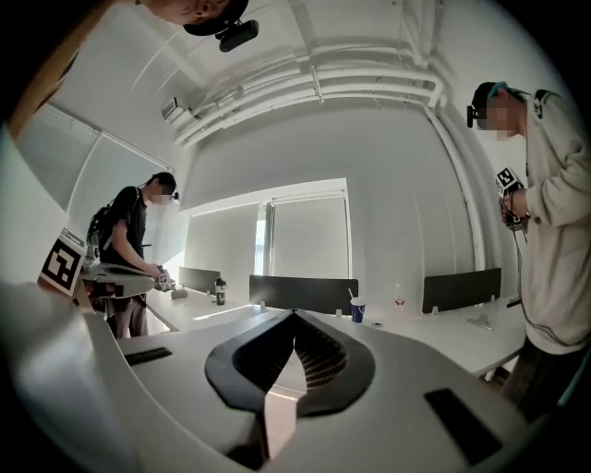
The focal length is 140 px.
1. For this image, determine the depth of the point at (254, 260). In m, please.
1.299 m.
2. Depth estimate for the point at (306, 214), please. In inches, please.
50.6 in.
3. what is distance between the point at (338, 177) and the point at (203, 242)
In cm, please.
165.2 cm.
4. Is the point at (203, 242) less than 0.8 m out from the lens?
No.
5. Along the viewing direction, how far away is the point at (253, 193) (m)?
1.289 m.
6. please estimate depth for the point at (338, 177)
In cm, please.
106.5 cm.
